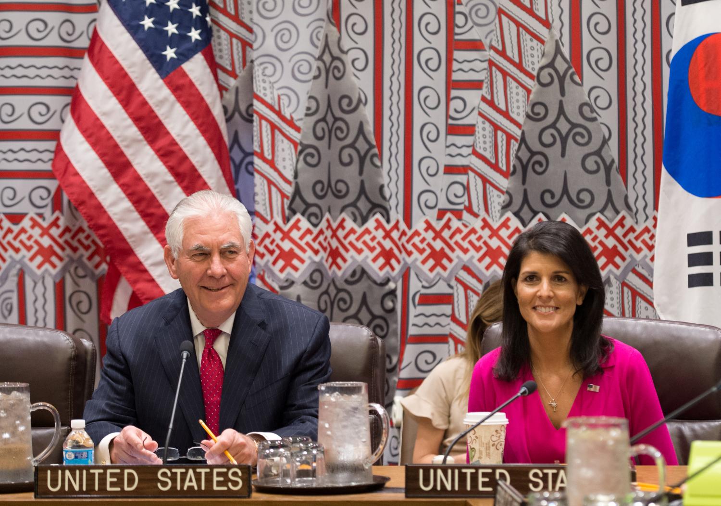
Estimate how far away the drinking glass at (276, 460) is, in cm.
406.4
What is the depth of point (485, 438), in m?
4.162
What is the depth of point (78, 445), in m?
4.220
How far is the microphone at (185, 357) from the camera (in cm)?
419.8
